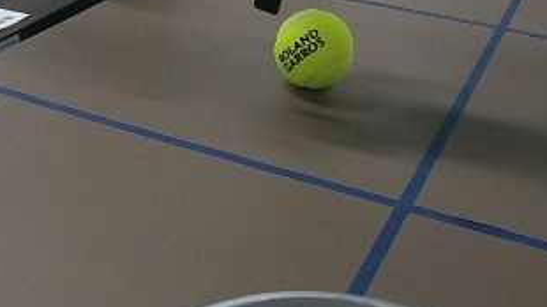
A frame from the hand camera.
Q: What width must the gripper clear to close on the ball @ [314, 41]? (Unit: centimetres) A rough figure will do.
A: Roughly 7 cm
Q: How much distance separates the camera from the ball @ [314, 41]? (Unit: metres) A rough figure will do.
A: Roughly 0.69 m
